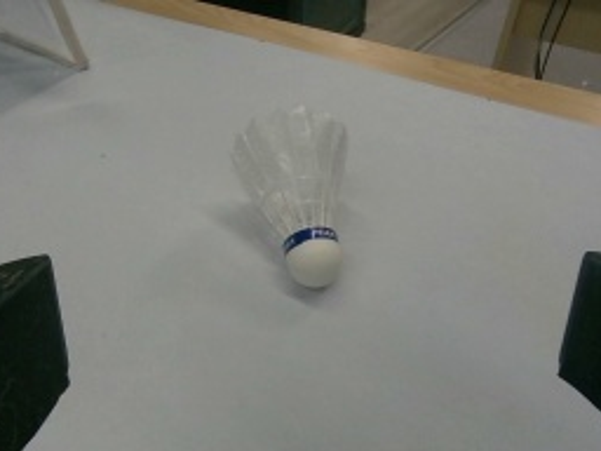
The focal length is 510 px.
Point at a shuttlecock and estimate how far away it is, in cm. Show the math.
Position in the image: (304, 205)
Edge pixels: (284, 260), (290, 110)
Apparent span = sqrt((290 - 284)^2 + (260 - 110)^2) = 150 px
True span ≈ 7.1 cm
Depth = focal length * true span / apparent span = 510 * 7.1 / 150 = 24.1 cm
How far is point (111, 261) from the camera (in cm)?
25.8
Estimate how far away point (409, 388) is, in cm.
20.5
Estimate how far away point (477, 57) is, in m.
1.923
